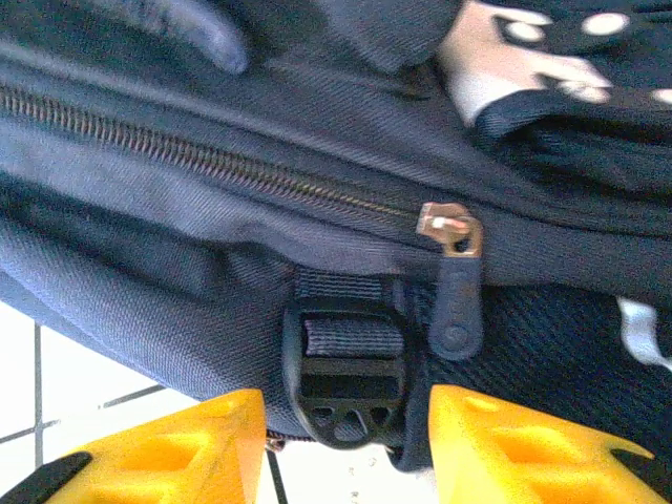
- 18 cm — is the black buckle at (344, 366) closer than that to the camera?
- yes
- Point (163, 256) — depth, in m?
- Somewhere near 0.114 m.
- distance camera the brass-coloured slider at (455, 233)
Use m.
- The camera is 0.106 m from the brass-coloured slider at (455, 233).
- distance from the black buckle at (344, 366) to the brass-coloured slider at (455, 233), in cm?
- ~4.4 cm
